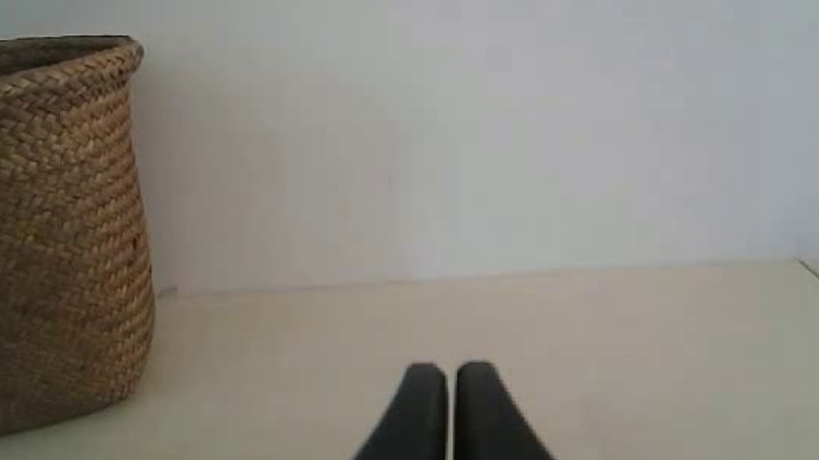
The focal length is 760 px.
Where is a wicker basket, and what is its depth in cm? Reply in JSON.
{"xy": [57, 255], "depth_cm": 48.6}
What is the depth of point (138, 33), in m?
0.615
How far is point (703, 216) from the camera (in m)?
0.710
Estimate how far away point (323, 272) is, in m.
0.710
